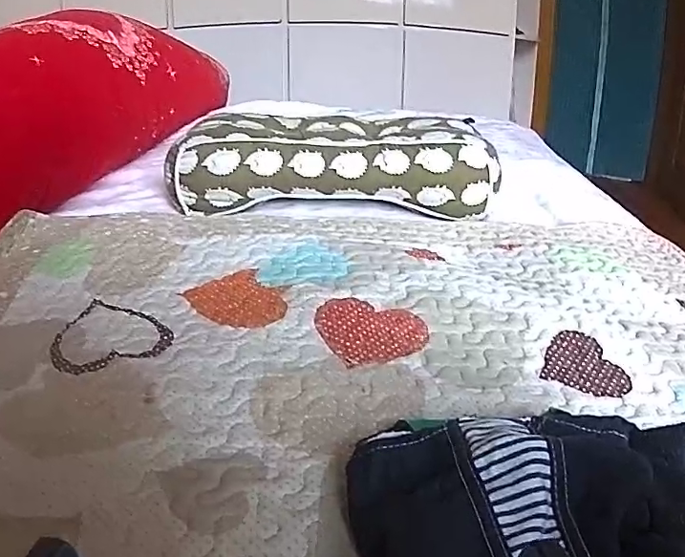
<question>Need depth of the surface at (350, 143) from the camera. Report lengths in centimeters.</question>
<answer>It's 71cm away.</answer>
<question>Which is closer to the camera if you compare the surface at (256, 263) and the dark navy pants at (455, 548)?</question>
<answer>The dark navy pants at (455, 548) is closer.</answer>
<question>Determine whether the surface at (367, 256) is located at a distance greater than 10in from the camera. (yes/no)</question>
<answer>yes</answer>
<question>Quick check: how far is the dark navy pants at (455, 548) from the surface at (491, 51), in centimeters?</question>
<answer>My estimate is 218cm.</answer>
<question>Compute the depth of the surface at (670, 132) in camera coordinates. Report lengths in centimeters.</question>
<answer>Somewhere near 279cm.</answer>
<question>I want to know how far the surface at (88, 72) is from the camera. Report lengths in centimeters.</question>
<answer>76cm.</answer>
